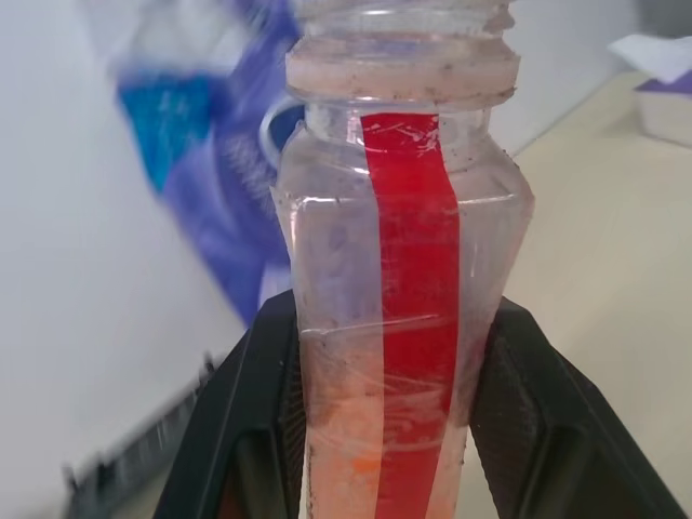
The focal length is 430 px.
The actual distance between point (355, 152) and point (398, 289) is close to 1 inch.
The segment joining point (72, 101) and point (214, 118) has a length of 6 inches.
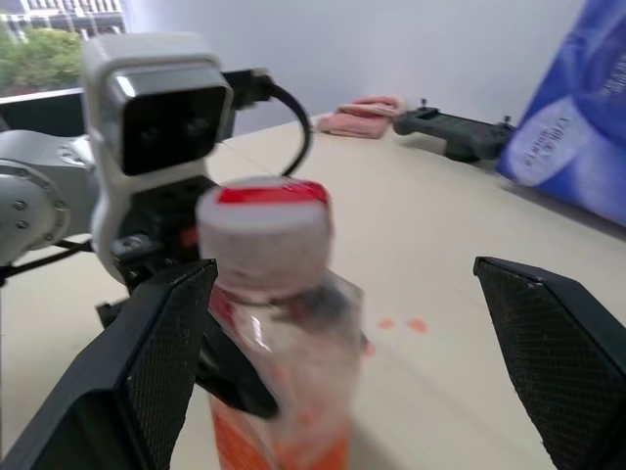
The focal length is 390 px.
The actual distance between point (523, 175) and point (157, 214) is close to 21 inches.
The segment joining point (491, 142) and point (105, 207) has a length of 23 inches.
